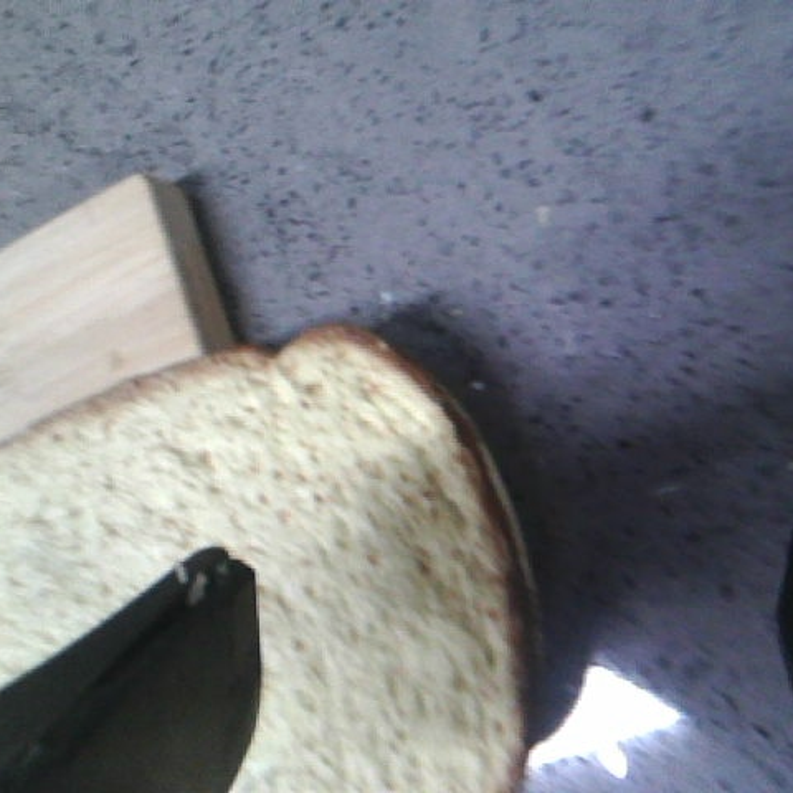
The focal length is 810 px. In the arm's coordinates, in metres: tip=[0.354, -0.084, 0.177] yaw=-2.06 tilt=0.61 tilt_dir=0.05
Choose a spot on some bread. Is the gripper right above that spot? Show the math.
Bread: pixel (316, 458)
Where the gripper would land: (611, 565)
Gap right in the picture ≈ -0.051 m
Gap up in the picture ≈ 0.024 m
Picture right, in the arm's axes = (cos(yaw), sin(yaw)) = (cos(-2.06), sin(-2.06)) = (-0.470, -0.883)
Picture up, in the arm's axes = (-sin(yaw), cos(yaw)) = (0.883, -0.470)
Move = gap right * picture right + gap up * picture up = -0.051 * (-0.470, -0.883) + 0.024 * (0.883, -0.470) = (0.045, 0.034) m
Target = tip + move = (0.354, -0.084) + (0.045, 0.034) = (0.399, -0.050) m
Distance to move = sqrt(0.045^2 + 0.034^2) = 0.056 m
Lined up (within 0.02 m)? 0.056 >= 0.02, so no
